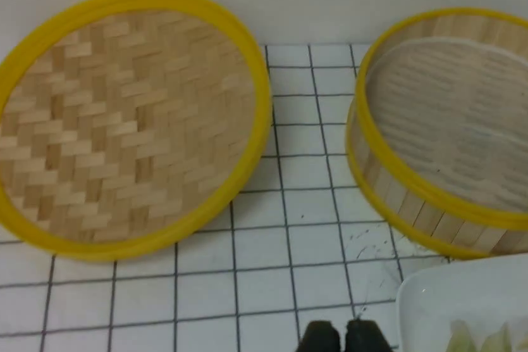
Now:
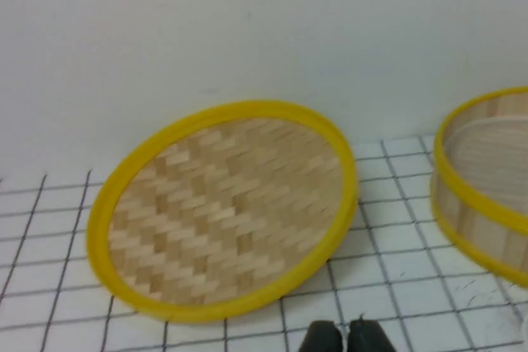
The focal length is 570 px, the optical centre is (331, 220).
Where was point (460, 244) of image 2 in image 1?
[363, 188]
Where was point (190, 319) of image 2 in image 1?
[78, 256]
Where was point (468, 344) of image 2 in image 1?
[349, 299]
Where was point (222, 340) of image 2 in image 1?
[110, 280]
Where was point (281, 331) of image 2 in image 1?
[172, 274]
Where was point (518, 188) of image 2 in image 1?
[429, 134]
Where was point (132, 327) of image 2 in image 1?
[18, 258]
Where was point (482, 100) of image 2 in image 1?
[414, 22]
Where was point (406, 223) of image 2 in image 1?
[317, 155]
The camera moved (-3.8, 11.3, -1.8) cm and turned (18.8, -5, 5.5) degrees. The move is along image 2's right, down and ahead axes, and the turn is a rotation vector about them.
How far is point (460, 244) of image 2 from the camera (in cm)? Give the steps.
In image 1: (363, 188)
Lens distortion: small
Without the rotation = (363, 188) rotated by (-18.8, 5, -5.5) degrees = (422, 374)
Parallax in y = 374 - 244 = 130 px
Pixels from centre = 374 - 220 = 154 px
Depth = (focal length × move down - pixels from centre × move ahead) / parallax = (570 × 11.3 - 154 × (-1.8)) / 130 = (6441 - (-277.2)) / 130 = 6718.2 / 130 = 51.7 cm
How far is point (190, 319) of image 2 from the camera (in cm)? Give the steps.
In image 1: (78, 256)
Lens distortion: small
Without the rotation = (78, 256) rotated by (-18.8, 5, -5.5) degrees = (131, 474)
Parallax in y = 474 - 319 = 155 px
Pixels from centre = 474 - 220 = 254 px
Depth = (focal length × move down - pixels from centre × move ahead) / parallax = (570 × 11.3 - 254 × (-1.8)) / 155 = (6441 - (-457.2)) / 155 = 6898.2 / 155 = 44.5 cm
